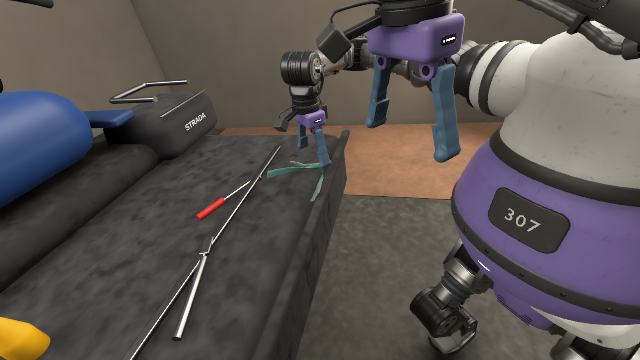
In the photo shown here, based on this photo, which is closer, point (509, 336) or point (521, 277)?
point (521, 277)

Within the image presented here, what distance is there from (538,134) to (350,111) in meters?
2.510

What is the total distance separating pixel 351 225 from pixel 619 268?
1428mm

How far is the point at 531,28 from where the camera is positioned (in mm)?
2123

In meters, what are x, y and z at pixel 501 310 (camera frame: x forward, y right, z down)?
(1.265, 0.805, 0.579)

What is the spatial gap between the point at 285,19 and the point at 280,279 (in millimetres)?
2526

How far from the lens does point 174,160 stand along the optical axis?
3.349 ft

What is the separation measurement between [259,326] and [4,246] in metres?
0.613

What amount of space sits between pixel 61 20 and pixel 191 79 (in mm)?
1087

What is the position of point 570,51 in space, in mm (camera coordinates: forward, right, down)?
(385, 338, -174)

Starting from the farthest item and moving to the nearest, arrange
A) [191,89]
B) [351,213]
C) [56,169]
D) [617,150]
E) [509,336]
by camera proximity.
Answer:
[191,89]
[351,213]
[509,336]
[56,169]
[617,150]

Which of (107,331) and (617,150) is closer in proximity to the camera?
(617,150)

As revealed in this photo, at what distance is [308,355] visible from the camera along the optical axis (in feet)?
4.029

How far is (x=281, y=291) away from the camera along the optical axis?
1.739 ft

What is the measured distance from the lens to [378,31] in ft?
0.934

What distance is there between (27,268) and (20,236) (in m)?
0.076

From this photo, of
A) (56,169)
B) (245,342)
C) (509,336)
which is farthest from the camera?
(509,336)

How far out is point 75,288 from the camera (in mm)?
604

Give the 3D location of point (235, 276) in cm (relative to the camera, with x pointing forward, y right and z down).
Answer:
(57.0, -16.9, 19.3)

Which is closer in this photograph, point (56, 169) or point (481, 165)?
point (481, 165)

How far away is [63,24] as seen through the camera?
2.224m

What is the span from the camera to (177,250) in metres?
0.653

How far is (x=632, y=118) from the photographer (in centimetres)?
34.8
